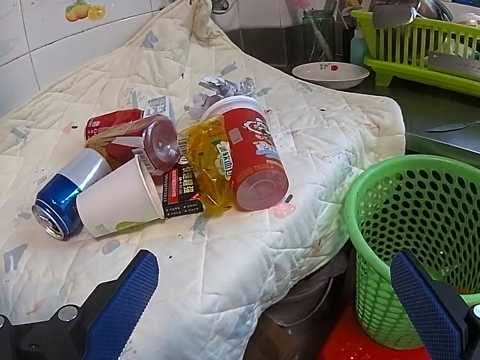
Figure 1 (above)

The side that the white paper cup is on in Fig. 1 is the left.
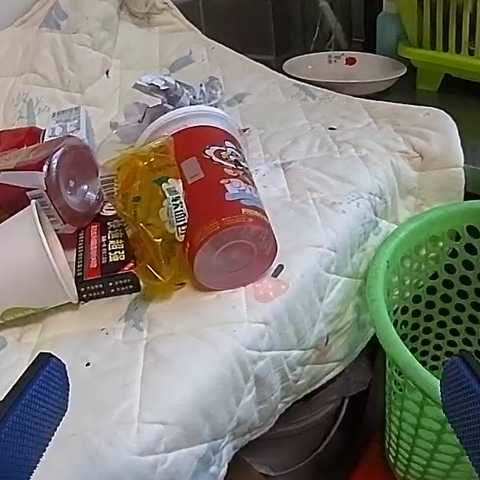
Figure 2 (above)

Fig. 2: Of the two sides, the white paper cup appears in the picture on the left.
